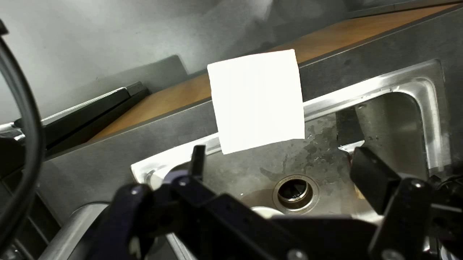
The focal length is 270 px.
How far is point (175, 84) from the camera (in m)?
1.238
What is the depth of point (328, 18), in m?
1.163
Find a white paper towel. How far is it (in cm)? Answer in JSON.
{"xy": [254, 79], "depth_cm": 42.5}
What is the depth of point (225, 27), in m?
1.168
